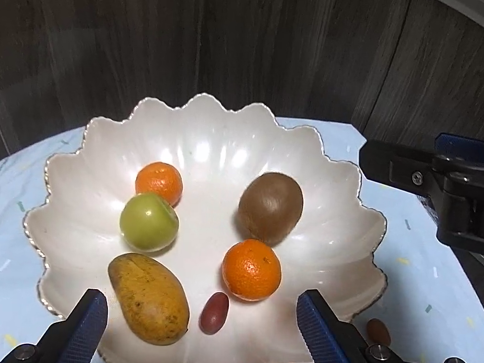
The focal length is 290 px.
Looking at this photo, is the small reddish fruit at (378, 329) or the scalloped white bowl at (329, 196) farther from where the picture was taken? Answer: the scalloped white bowl
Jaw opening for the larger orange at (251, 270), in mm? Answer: about 44 mm
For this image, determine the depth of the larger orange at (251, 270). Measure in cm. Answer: about 20.5 cm
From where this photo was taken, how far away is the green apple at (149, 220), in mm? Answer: about 220 mm
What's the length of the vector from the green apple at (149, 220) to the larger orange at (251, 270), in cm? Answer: about 8.4 cm
